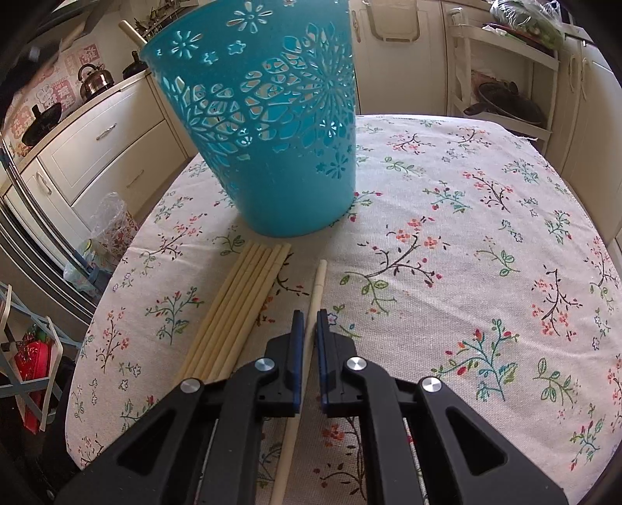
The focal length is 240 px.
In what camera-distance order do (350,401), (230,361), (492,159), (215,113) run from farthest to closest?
1. (492,159)
2. (230,361)
3. (215,113)
4. (350,401)

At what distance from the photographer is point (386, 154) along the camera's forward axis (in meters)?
0.22

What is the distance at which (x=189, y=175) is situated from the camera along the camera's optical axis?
0.28 metres

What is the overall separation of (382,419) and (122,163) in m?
1.40

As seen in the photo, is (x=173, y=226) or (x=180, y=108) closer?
(x=180, y=108)

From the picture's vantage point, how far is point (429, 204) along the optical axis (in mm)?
167

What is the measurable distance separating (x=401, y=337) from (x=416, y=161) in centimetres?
17.4

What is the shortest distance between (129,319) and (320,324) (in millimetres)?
163

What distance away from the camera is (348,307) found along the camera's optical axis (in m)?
0.13

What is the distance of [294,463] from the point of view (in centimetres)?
8.2

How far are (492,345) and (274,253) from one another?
0.15m

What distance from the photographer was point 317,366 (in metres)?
0.11

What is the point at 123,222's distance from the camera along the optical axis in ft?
2.39

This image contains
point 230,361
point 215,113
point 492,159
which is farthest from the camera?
point 492,159

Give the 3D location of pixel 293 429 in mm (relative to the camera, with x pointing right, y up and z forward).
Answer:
(-8, -80, 93)

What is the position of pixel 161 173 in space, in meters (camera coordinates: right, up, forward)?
(-0.881, 0.513, 1.150)

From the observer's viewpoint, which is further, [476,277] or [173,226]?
[173,226]

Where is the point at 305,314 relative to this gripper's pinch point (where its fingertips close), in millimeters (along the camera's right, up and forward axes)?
(-4, 6, 4)

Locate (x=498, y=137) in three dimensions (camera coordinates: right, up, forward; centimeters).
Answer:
(24.5, 16.0, 20.8)

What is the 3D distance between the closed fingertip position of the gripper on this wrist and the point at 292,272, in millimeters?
40

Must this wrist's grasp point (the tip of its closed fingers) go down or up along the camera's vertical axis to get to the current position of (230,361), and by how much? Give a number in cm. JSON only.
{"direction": "down", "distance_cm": 2.0}

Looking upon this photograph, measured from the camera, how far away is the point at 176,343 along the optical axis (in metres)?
0.13

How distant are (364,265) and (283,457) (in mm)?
118

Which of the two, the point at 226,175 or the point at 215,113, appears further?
the point at 226,175

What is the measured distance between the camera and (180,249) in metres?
0.19

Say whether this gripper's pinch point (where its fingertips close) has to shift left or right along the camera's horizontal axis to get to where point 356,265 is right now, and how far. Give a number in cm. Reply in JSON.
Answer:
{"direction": "right", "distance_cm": 2.7}

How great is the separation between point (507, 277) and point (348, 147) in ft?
0.44
